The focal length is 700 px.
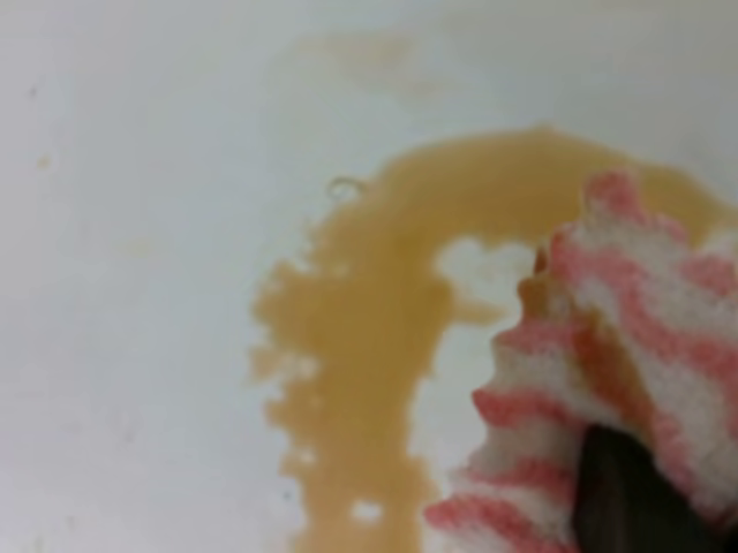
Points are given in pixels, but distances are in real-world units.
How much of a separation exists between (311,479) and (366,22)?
0.571ft

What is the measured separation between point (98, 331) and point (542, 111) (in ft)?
0.603

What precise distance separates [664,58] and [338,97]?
0.416 ft

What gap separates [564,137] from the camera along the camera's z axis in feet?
0.873

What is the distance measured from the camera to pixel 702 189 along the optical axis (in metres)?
0.263

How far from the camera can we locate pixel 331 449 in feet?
0.839

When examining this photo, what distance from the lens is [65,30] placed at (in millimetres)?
255

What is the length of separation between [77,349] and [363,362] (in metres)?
0.102

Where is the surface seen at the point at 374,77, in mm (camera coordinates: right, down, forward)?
(7, -84, 269)

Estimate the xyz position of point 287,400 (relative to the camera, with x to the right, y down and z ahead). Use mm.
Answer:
(-25, 38, 257)

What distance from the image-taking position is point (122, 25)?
0.255m

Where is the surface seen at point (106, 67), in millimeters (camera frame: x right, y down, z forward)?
(-90, -83, 254)

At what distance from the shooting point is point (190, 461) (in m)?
0.254

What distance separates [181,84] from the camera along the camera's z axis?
0.260 m

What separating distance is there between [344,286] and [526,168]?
82 millimetres

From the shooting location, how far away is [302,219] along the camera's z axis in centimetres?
26.4

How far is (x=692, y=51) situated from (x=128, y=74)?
213 mm

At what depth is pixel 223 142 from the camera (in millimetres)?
264
